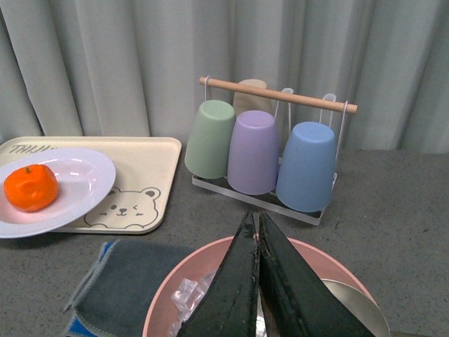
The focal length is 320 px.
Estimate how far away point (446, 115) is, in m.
0.631
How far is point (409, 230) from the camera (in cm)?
48.1
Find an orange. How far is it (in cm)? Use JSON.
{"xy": [31, 187], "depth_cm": 49.1}
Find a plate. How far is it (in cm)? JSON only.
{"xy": [85, 171], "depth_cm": 58.8}
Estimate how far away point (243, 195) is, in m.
0.531
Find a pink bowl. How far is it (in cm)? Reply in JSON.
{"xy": [199, 263], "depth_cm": 32.4}
